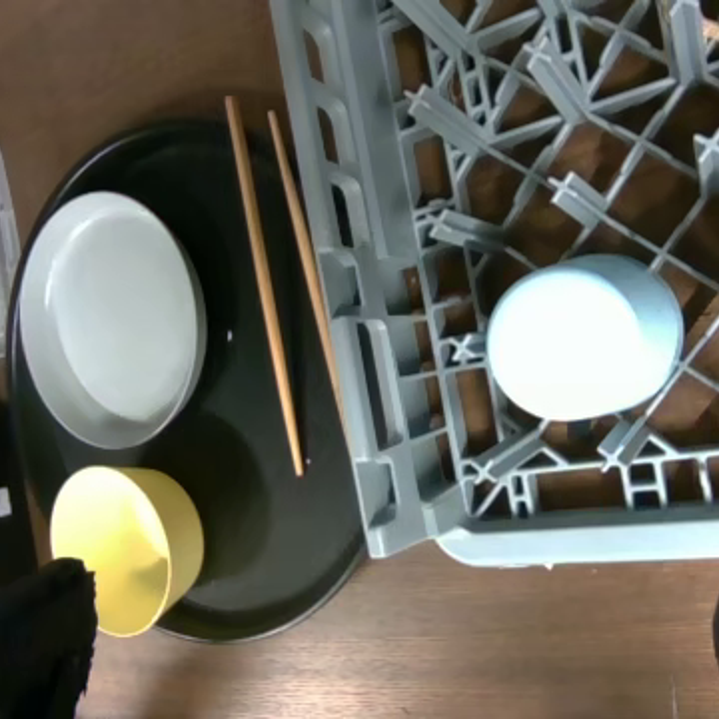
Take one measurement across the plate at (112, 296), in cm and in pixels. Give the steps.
True span ≈ 18.6 cm
Edges: (111, 192), (111, 448)
Apparent span = 448 - 192 = 256 px
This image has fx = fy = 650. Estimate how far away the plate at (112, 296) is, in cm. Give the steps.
Distance = focal length * true span / apparent span = 650 * 18.6 / 256 = 47.2 cm
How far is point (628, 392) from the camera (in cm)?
24.4
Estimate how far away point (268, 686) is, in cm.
45.7
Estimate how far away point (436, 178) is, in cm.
36.7
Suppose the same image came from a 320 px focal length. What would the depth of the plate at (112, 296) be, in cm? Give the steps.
Distance = focal length * true span / apparent span = 320 * 18.6 / 256 = 23.2 cm
